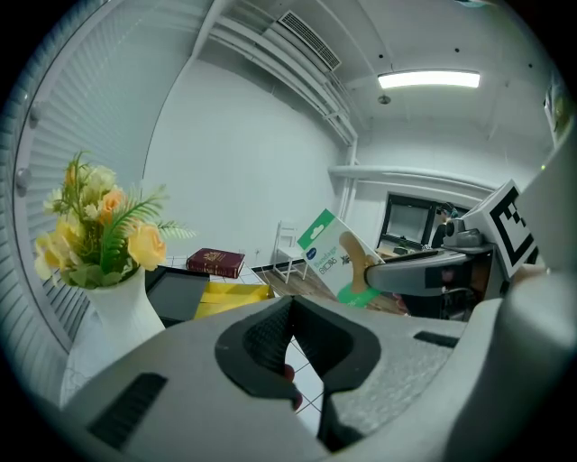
(1) How much farther into the scene does the spot at pixel (347, 221) lie than the spot at pixel (180, 210)?
Solution: Depth difference is 169.2 centimetres.
(2) Give me the depth of the spot at pixel (304, 176).
Solution: Estimated at 220.9 centimetres.
(3) How distant is the spot at pixel (185, 260) from the spot at pixel (180, 210)?
Solution: roughly 83.2 centimetres
(4) Is the spot at pixel (224, 128) set back farther from the camera than the spot at pixel (185, 260)? Answer yes or no.
Solution: yes
(5) Where along the depth axis is the spot at pixel (219, 133), counting from the camera?
Solution: Its depth is about 116.7 centimetres.
(6) Tell me if the spot at pixel (393, 198) is beyond 130 centimetres from the camera. Answer yes or no.
Solution: yes
